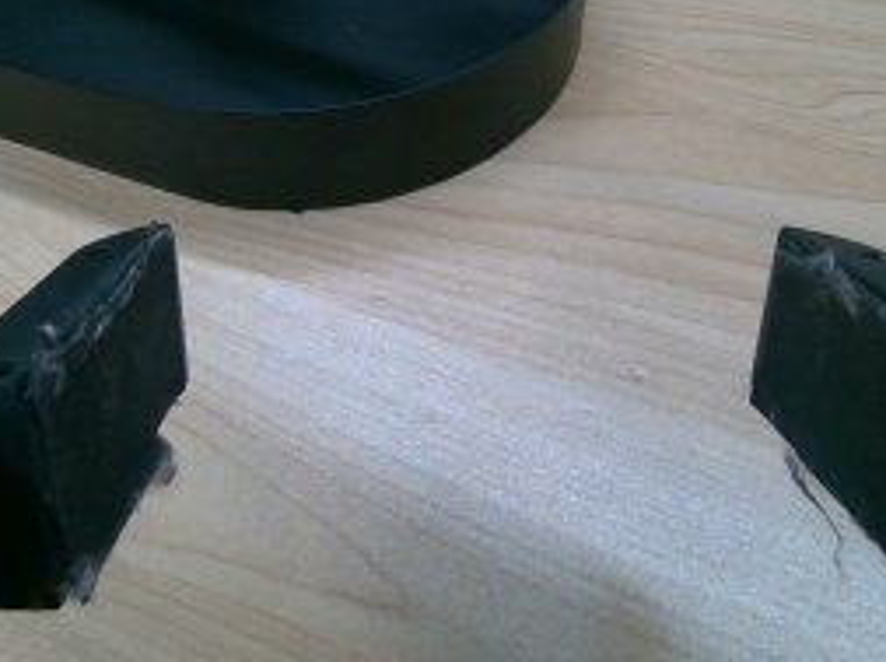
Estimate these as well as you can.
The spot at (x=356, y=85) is 0 mm above the tabletop.
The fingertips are 41 mm off the tabletop.
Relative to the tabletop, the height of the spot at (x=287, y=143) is 22 mm.
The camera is 132 mm above the tabletop.
